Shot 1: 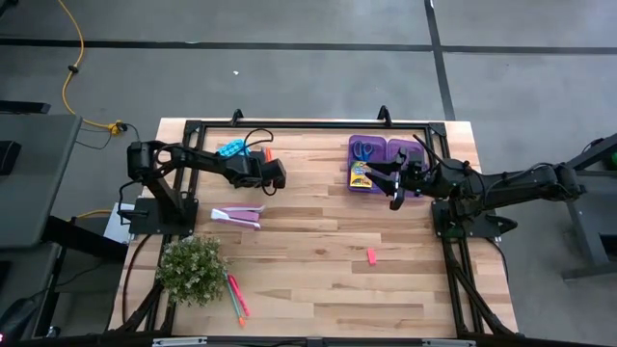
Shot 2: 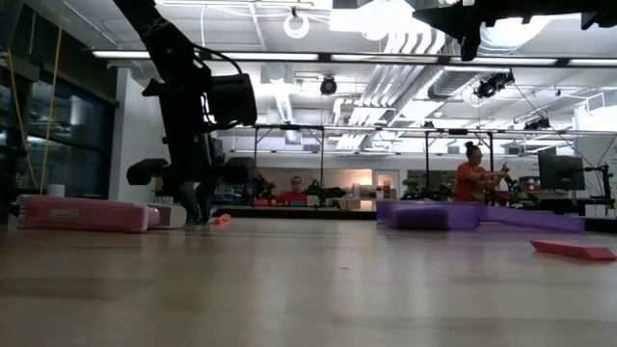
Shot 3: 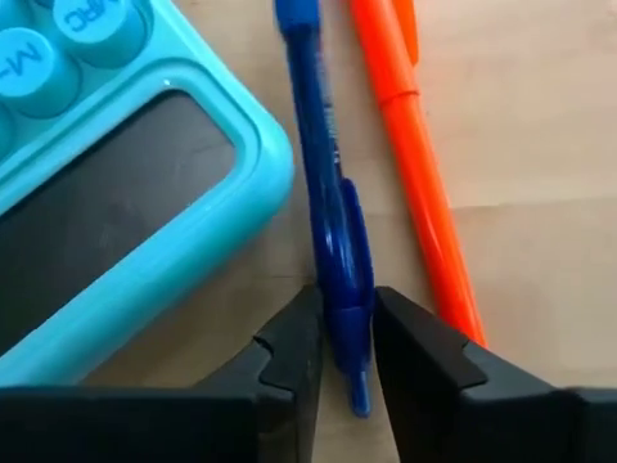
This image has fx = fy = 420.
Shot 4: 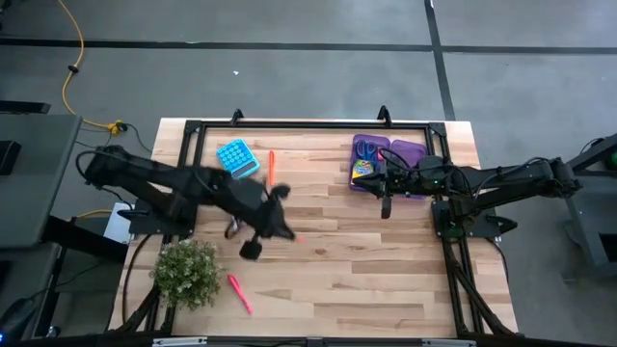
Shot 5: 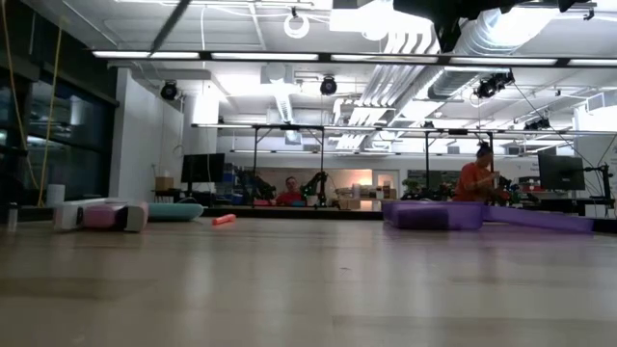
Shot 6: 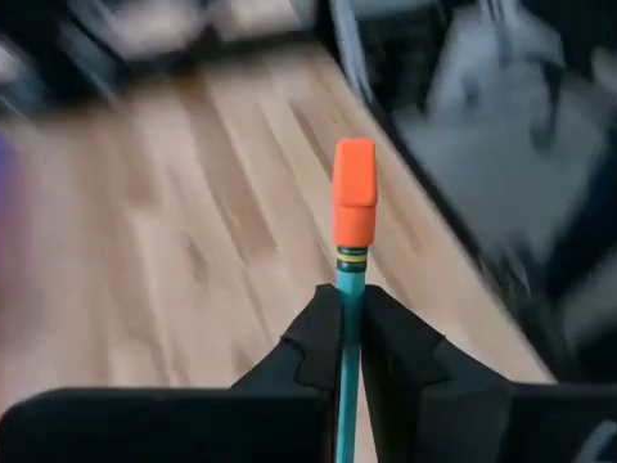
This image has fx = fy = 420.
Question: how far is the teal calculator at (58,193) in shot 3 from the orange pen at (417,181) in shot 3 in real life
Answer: 0.086 meters

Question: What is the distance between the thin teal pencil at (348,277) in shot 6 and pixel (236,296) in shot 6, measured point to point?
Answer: 0.318 meters

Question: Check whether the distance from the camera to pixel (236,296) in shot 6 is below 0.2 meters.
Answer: no

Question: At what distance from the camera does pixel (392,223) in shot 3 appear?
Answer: 0.119 meters

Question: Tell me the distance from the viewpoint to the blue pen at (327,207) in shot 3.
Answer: 0.098 meters

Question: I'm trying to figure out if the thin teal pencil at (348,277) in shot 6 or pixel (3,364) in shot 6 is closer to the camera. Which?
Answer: the thin teal pencil at (348,277) in shot 6

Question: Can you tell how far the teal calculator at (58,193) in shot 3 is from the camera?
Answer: 0.092 meters

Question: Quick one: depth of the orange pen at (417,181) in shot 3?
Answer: 0.111 meters

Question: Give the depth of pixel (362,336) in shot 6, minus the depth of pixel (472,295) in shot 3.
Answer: -0.021 meters

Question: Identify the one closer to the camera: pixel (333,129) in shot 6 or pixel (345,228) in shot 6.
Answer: pixel (345,228) in shot 6

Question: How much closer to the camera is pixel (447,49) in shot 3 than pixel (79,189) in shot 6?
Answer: 0.339 meters

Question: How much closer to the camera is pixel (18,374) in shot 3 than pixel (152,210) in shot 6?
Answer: 0.369 meters

